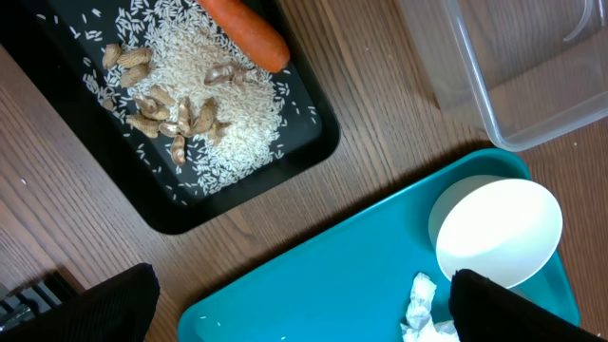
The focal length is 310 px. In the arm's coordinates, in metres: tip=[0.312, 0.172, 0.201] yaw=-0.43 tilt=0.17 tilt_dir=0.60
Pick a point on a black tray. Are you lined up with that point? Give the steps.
Black tray: at (41, 44)
Spot straight below the gripper: (285, 140)
Offset right in the picture ~ -0.195 m
Offset up in the picture ~ 0.081 m
Picture right, in the arm's axes = (cos(yaw), sin(yaw)) = (cos(-0.43), sin(-0.43)) = (0.909, -0.417)
Picture up, in the arm's axes = (-sin(yaw), cos(yaw)) = (0.417, 0.909)
Move = offset right * picture right + offset up * picture up = -0.195 * (0.909, -0.417) + 0.081 * (0.417, 0.909) = (-0.143, 0.155) m
New position = tip + move = (0.312, 0.172) + (-0.143, 0.155) = (0.169, 0.327) m
Length of the move = sqrt((-0.143)**2 + 0.155**2) = 0.211 m
Lined up (within 0.02 m)? 0.211 >= 0.02, so no
